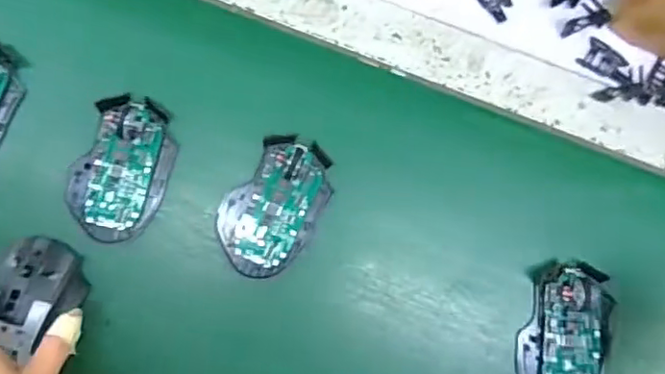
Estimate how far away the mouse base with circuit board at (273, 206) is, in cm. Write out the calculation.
Edges: (317, 144), (232, 267)
Actual span: about 12.0 cm
Span in pixels = sqrt((317 - 232)^2 + (267 - 144)^2) = 150 px
Focal length: about 590 px
Depth = focal length * actual span / span in pixels = 590 * 12.0 / 150 = 47.2 cm
